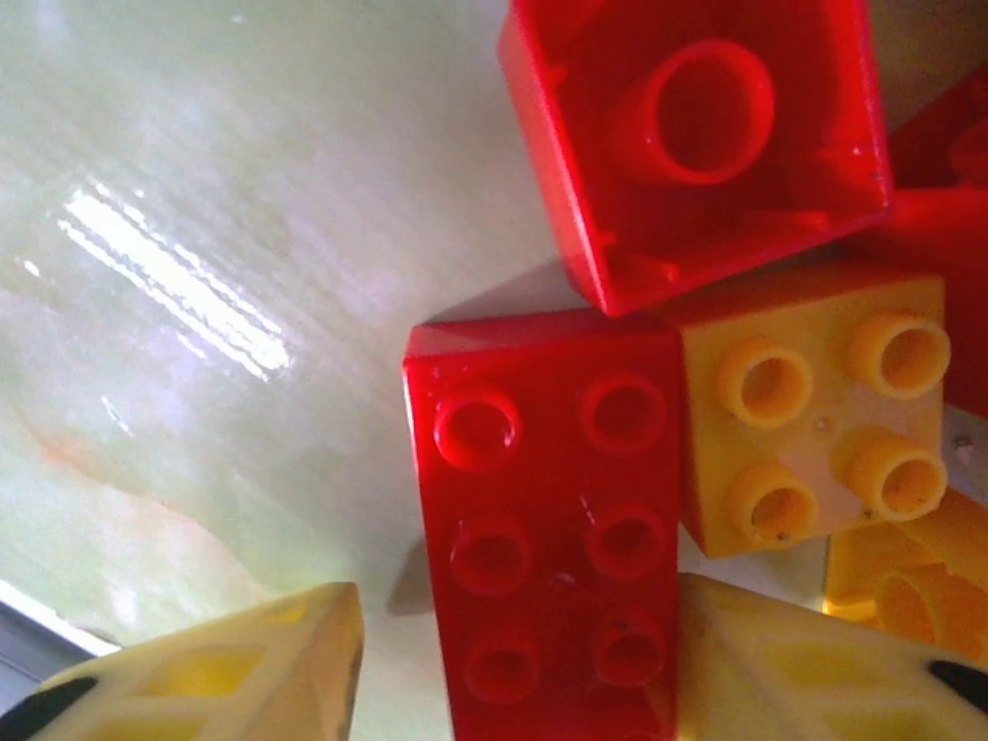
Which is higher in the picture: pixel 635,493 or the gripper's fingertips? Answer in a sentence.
Pixel 635,493 is higher in the picture.

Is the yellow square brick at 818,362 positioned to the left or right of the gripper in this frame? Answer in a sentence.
The side of the gripper that the yellow square brick at 818,362 is on is the right.

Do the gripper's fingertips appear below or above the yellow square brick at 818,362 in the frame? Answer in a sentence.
The gripper's fingertips appear below the yellow square brick at 818,362 in the frame.

